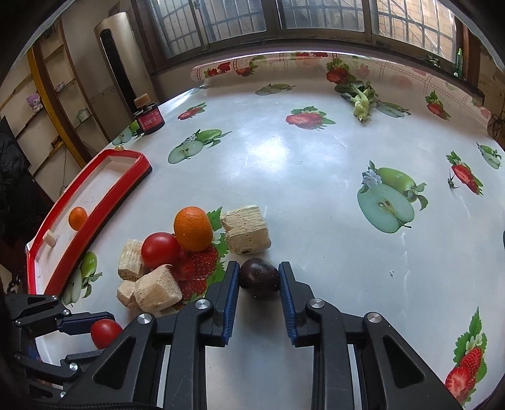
What's the grasp width for the block located at (x=246, y=235) in meters? Digits only.
0.028
Give the 3D distance separating the plum located at (x=258, y=276) and the block located at (x=246, y=235). Use meters. Digits only.
0.028
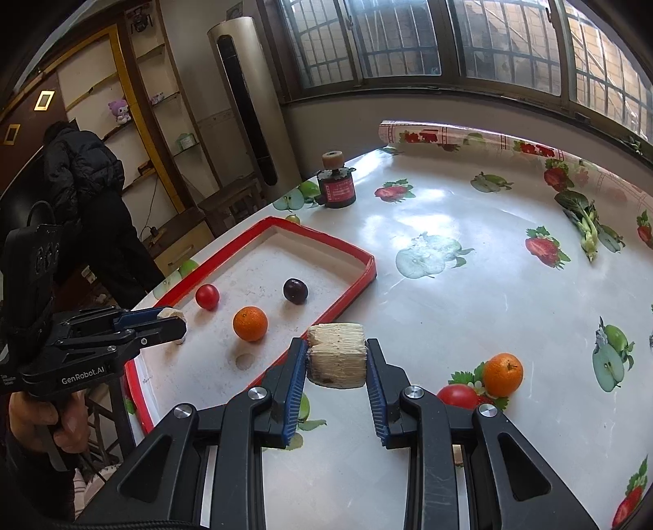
What's the grasp width for the orange located at (x=250, y=321) in meters? Digits only.
0.035
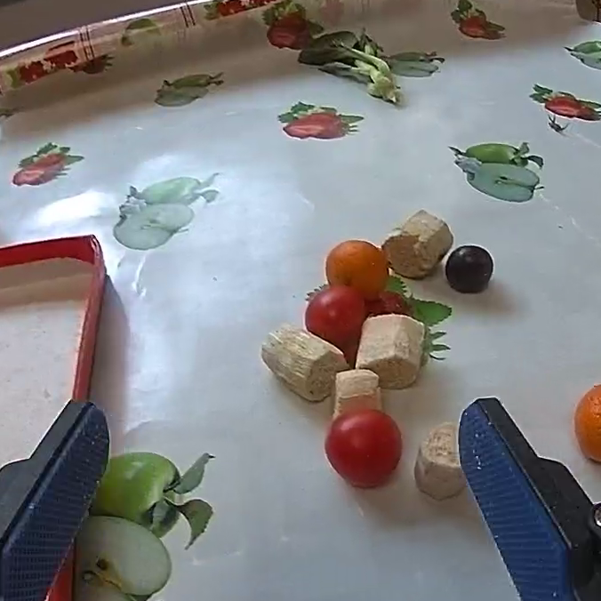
What's the grasp width for the red tomato located at (x=361, y=444) in meters? Digits only.
0.031
